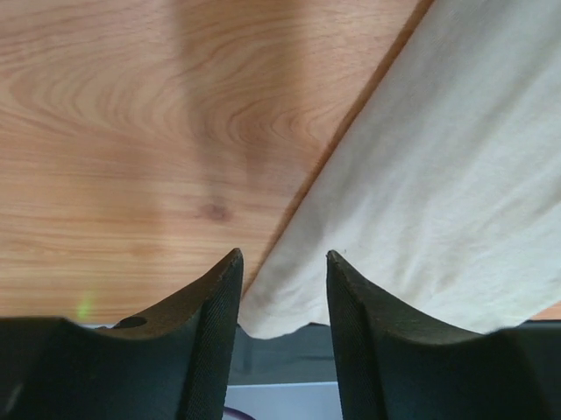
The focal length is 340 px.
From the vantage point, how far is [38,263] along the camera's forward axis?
0.582ft

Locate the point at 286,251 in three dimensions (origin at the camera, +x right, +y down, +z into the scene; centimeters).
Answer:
(0.0, 2.1, 18.6)

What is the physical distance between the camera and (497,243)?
0.20 meters

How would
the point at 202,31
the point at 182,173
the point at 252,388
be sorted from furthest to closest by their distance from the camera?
1. the point at 252,388
2. the point at 182,173
3. the point at 202,31

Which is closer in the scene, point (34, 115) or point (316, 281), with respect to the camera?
point (34, 115)

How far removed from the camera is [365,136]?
5.33 inches

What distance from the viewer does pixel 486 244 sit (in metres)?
0.20

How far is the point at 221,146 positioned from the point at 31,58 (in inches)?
2.54

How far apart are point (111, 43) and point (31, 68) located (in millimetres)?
28

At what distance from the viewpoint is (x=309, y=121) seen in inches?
5.05

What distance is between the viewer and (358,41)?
10.8cm

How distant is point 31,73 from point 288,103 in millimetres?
83

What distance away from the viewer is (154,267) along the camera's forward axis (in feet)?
0.62

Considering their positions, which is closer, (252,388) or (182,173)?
(182,173)

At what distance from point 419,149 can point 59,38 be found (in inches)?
5.20

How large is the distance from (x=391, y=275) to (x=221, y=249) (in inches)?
4.22

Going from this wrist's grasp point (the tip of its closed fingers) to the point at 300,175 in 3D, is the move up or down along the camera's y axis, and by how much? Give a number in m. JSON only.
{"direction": "up", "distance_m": 0.036}

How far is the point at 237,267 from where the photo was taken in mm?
127

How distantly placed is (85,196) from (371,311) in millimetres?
128

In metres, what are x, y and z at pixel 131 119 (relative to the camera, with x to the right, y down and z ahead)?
(-0.055, -0.033, 0.122)

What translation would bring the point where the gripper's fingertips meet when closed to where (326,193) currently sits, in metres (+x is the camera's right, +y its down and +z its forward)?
(0.019, -0.029, 0.008)

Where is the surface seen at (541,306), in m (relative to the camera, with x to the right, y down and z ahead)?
(0.201, 0.074, 0.267)

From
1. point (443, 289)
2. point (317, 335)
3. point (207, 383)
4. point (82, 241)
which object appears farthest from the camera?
point (317, 335)

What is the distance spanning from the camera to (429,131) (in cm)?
13.6

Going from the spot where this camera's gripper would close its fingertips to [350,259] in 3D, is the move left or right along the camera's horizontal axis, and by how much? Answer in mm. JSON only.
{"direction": "right", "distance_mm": 38}

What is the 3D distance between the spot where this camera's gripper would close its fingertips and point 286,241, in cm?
3.2
